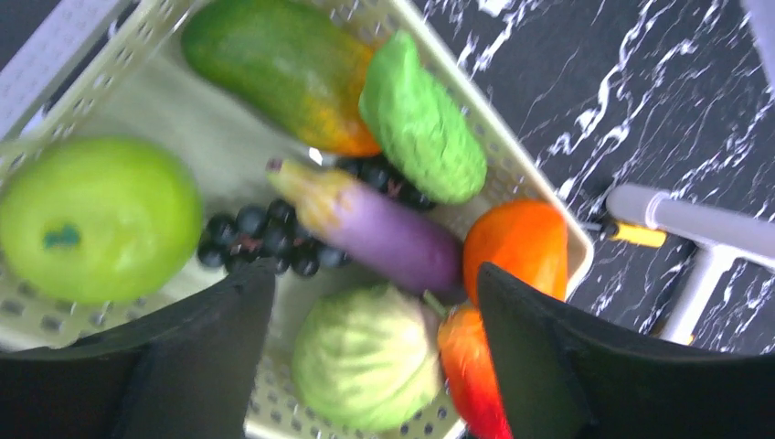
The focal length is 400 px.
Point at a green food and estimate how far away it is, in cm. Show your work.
Location: (410, 113)
Endpoints: (382, 149), (453, 102)
Apparent size = sqrt((453 - 382)^2 + (149 - 102)^2) = 85 px
True size ≈ 3.9 cm
Distance from the camera = focal length * true size / apparent size = 400 * 3.9 / 85 = 18.4 cm
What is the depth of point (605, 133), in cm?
35.6
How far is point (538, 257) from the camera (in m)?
0.21
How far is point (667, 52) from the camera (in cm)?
35.8
